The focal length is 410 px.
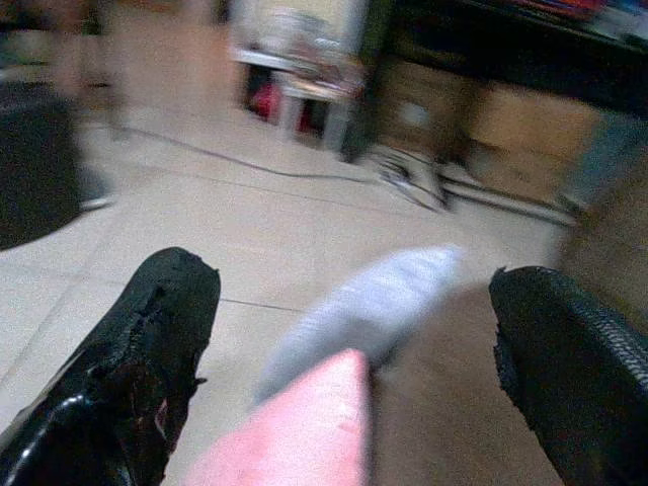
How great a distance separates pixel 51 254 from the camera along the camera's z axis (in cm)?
96.2

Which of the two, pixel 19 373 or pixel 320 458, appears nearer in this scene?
pixel 320 458

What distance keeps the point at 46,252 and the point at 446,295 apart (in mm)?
916

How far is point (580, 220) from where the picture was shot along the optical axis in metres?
0.558

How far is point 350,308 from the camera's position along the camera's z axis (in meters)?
0.534

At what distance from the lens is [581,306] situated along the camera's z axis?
74 mm

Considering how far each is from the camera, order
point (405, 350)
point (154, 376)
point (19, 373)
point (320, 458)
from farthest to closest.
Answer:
point (19, 373)
point (405, 350)
point (320, 458)
point (154, 376)

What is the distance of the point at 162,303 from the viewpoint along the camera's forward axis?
0.072 m

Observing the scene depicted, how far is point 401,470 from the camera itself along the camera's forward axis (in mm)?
324

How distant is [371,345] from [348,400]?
0.143 m

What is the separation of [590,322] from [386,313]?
0.442 meters

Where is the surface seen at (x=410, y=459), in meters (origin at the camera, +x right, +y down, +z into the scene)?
(0.069, 0.178, 0.333)

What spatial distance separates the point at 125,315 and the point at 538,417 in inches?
3.24

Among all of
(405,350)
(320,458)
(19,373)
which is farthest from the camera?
(19,373)

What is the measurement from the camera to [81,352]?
0.065 metres

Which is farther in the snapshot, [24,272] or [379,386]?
[24,272]

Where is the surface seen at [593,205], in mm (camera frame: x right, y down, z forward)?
(360, -47, 550)

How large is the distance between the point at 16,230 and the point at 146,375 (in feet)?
3.650

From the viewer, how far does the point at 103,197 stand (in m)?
1.128

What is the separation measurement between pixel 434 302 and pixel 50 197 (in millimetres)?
918

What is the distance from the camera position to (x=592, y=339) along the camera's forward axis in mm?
69

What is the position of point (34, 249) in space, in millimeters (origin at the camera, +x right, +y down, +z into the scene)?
(-683, 22, 964)
